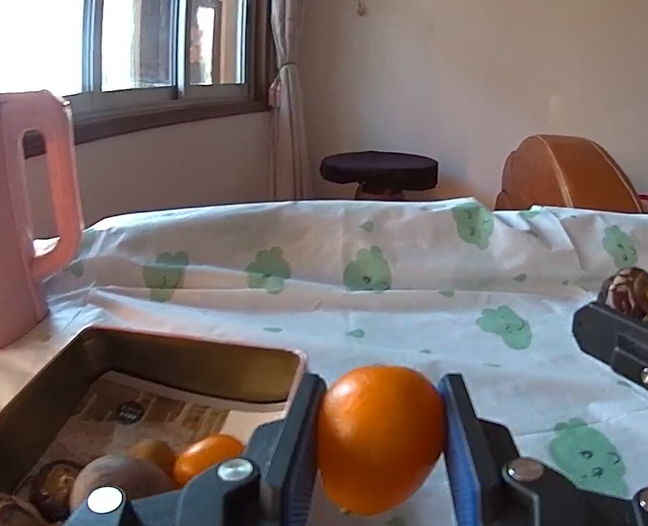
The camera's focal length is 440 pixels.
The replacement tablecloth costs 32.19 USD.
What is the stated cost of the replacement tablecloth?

The replacement tablecloth costs 32.19 USD.

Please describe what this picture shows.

A gripper holds an orange fruit above a table covered with a white cloth with green cartoon patterns, with a metal tray of assorted items and a pink pitcher-like vessel to the left, and a window and a dark stool in the background.

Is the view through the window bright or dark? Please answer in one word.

Bright

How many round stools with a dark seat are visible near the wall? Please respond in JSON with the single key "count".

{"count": 1}

What distance is the orange near 380,439 from the camera at? Report lengths in inches. Answer in JSON.

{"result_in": 3.6}

